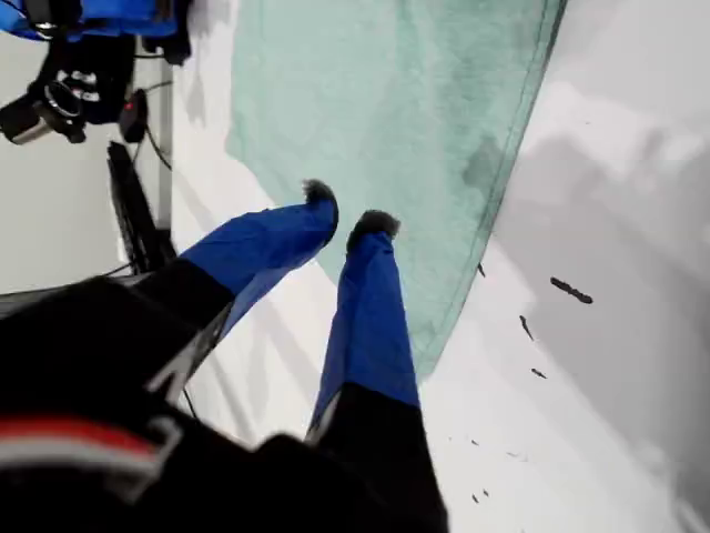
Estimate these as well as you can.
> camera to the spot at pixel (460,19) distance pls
0.199 m.
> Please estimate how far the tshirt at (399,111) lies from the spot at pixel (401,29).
0.033 m.
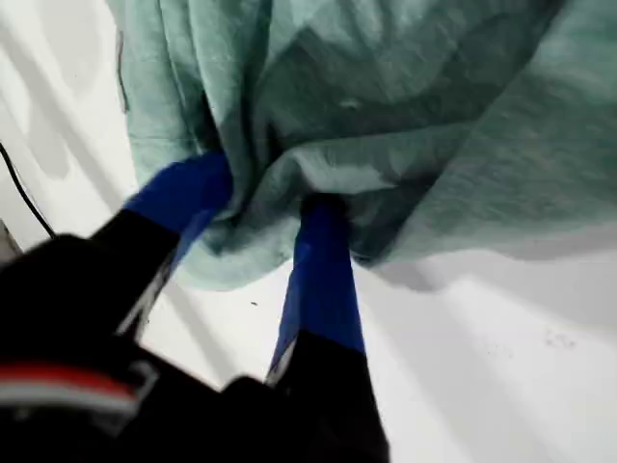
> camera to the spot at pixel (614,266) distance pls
0.093 m.
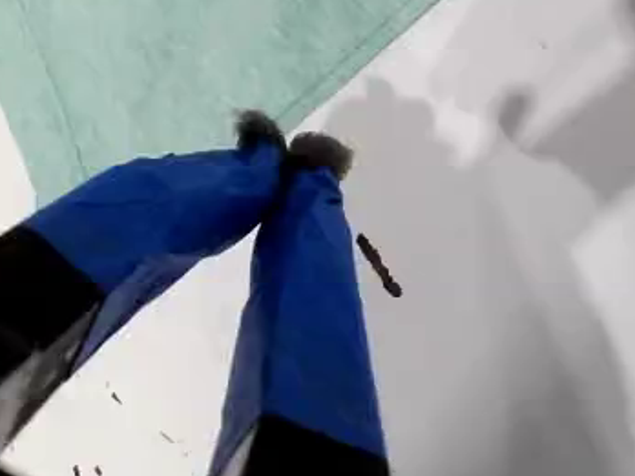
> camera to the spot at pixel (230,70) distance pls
0.200 m.
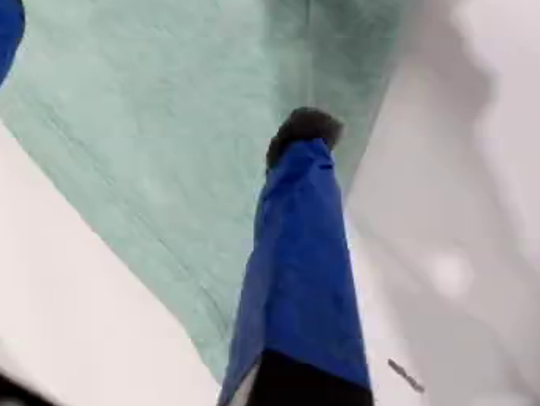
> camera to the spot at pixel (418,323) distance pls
0.272 m.
